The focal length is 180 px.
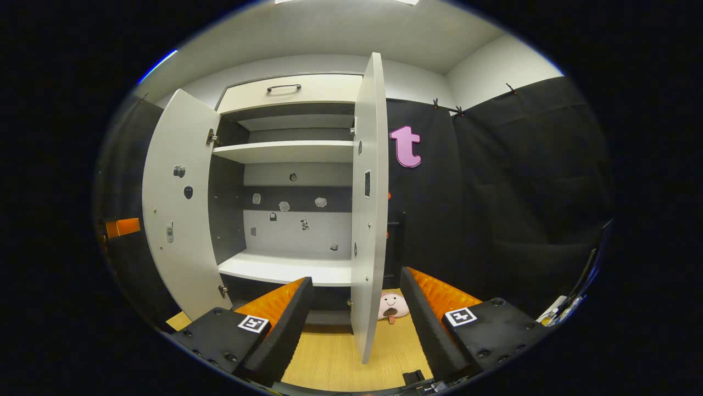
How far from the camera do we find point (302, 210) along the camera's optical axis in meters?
0.70

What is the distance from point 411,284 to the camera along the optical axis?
4.45 inches

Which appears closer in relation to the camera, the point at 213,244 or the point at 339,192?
the point at 213,244

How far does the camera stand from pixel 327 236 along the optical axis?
723 millimetres

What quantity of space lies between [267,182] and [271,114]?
0.32 metres

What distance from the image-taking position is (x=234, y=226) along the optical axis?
562 mm

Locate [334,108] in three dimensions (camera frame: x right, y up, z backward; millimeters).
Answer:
(-56, 323, -461)

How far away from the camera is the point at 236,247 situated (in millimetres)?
566

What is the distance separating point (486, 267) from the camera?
683 millimetres

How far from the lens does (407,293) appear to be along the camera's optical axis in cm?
11.3

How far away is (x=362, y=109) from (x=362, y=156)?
4.67 inches

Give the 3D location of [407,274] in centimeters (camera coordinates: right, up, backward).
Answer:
(4.5, -6.7, -12.8)

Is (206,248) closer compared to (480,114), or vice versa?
(206,248)

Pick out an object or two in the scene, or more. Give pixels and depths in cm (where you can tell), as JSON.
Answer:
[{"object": "shelf", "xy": [285, 151], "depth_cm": 46.3}, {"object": "wooden floor", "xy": [329, 357]}, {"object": "pale plush toy", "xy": [391, 305], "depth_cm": 60.5}]

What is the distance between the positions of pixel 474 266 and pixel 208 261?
3.971ft

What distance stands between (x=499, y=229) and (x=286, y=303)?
0.98m

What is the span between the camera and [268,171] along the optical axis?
2.145 ft
